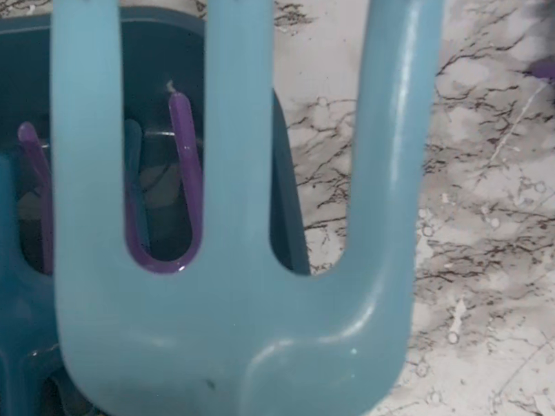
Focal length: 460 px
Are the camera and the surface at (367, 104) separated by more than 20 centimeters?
No
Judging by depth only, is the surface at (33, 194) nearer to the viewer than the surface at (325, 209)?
Yes
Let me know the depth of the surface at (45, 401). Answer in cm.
Roughly 16 centimeters
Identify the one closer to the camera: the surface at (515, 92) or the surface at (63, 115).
The surface at (63, 115)
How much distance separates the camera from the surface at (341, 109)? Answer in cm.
Roughly 23 centimeters
